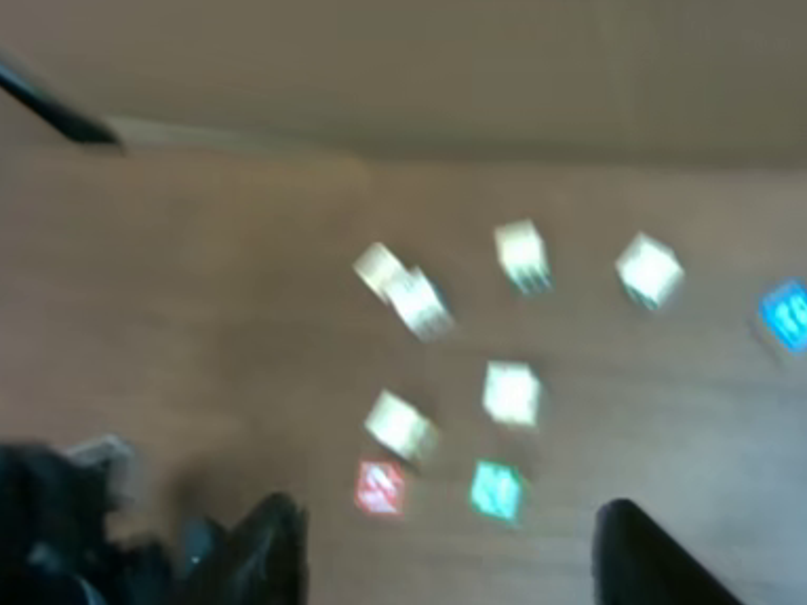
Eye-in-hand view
Once the picture is rotated 180 degrees, which would have the larger top-origin y pixel value, the white cube located at [647, 264] or the red-marked block located at [380, 488]?
the white cube

If the white cube located at [647, 264] were shoved straight away from the red-marked block located at [380, 488], which way would it slide in the camera's view, left or right?
right

To push the white cube located at [647, 264] off the nearer of the photo's left and right edges, which side of it do I poke, right or left?
left

